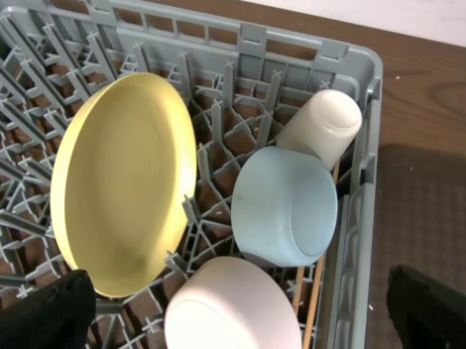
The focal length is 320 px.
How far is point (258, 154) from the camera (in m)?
0.296
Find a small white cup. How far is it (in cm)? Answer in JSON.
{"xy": [324, 126], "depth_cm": 31.6}
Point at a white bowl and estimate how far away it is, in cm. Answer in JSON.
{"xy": [230, 309], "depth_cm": 23.2}
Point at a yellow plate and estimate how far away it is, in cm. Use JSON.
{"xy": [121, 180], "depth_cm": 27.6}
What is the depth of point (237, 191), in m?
0.277
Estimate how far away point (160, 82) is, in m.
0.280
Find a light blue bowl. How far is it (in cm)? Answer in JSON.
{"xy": [285, 206], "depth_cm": 25.9}
